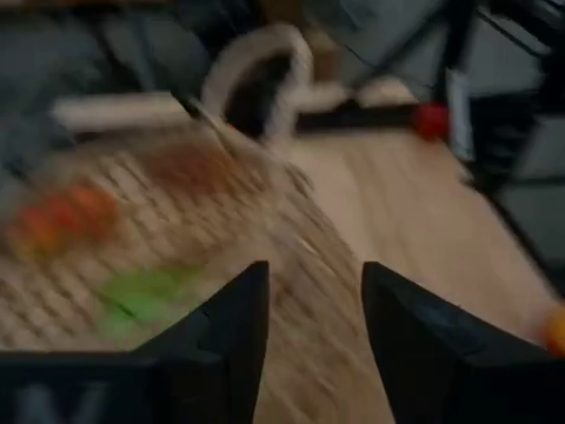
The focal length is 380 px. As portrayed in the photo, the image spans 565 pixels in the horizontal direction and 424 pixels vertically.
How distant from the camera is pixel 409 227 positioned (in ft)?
1.83

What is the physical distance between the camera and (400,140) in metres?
0.72

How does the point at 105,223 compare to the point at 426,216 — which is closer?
the point at 105,223

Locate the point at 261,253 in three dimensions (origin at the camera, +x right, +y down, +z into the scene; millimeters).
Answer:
(-24, 49, 449)

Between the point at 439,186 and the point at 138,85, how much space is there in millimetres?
2550

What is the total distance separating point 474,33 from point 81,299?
0.73 metres

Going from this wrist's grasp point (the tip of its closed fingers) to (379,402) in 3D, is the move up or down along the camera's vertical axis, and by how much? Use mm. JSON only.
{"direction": "down", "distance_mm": 168}

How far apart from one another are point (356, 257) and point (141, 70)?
8.002 ft

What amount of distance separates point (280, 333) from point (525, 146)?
62.2cm

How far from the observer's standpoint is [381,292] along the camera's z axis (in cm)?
8.9

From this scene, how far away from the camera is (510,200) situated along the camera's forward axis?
23.00 inches

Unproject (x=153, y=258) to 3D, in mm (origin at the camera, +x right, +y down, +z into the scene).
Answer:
(-149, 54, 440)

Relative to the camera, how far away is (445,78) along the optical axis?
27.08 inches

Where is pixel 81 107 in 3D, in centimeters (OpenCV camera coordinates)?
(-42.9, -22.3, 81.6)

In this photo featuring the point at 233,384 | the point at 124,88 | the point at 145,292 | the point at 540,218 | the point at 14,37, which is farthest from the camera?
the point at 14,37

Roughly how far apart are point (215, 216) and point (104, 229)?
12.9cm

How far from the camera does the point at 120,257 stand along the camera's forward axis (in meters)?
0.44

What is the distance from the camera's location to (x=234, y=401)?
0.210ft

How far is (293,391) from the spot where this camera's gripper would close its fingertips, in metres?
0.31

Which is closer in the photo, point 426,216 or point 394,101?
point 426,216

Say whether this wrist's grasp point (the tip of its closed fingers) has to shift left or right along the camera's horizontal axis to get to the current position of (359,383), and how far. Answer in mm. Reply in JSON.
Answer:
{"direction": "right", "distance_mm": 67}

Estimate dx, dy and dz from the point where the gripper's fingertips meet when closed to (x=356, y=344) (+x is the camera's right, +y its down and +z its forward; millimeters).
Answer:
(68, 123, 301)

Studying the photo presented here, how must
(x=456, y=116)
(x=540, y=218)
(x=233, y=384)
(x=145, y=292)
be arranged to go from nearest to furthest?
(x=233, y=384), (x=145, y=292), (x=540, y=218), (x=456, y=116)

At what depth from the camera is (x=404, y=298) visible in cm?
8.0

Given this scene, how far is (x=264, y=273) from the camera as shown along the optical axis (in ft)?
0.31

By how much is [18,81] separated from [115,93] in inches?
34.41

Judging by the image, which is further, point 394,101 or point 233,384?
point 394,101
